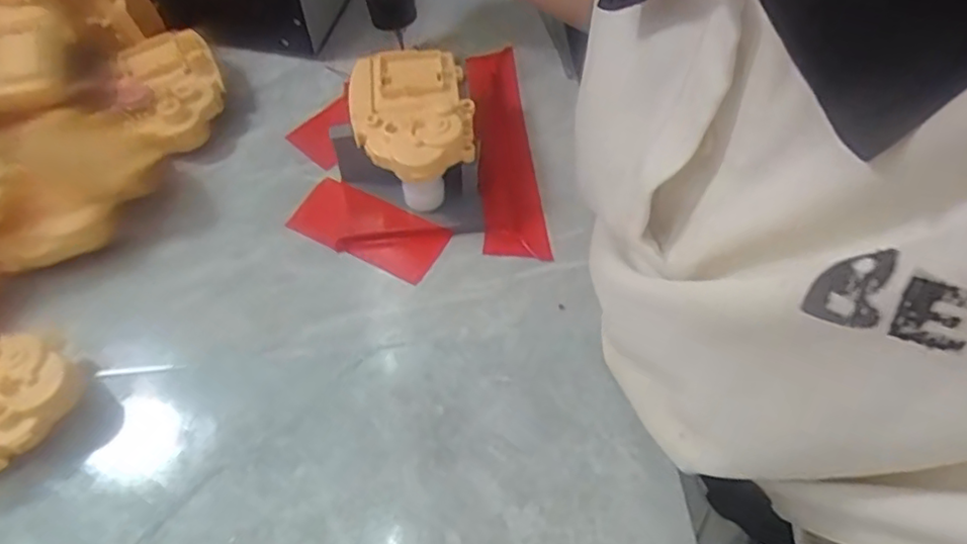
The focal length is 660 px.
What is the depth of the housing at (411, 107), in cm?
40.7
